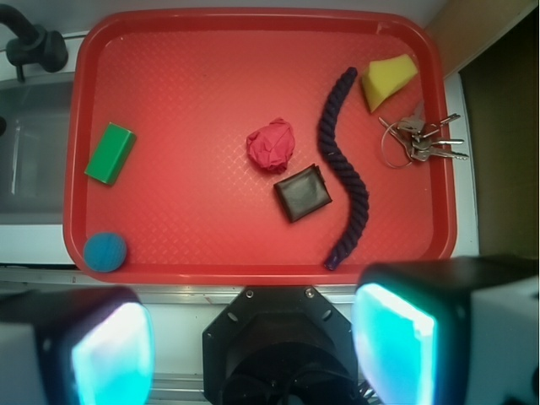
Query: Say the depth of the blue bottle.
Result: I can't find the blue bottle in this picture.
Query: At which pixel can you see the sponge, and how far away, in millimeters?
Result: x=388, y=81, 282 millimetres
Query: Can you see the tray? Write 1 for yes and 0 for no.
Result: 1
Query: distance camera the green block
Result: The green block lies at roughly 286 millimetres from the camera.
Query: What is the depth value of the spot at x=148, y=86?
Result: The distance from the camera to the spot at x=148, y=86 is 304 millimetres.
